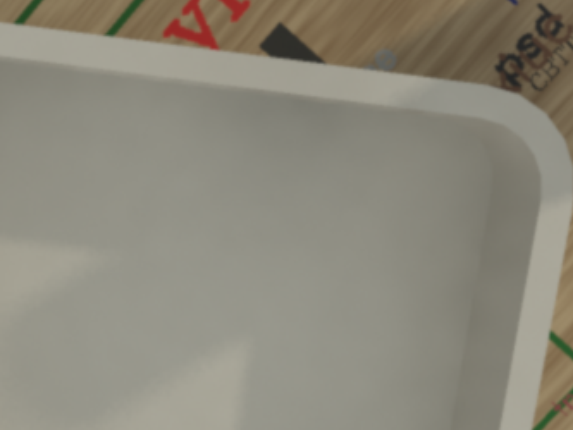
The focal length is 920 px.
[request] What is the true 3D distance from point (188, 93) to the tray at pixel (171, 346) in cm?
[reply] About 6.7 centimetres
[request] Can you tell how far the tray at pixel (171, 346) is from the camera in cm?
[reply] About 24.5 centimetres
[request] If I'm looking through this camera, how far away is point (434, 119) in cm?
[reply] About 24.3 centimetres
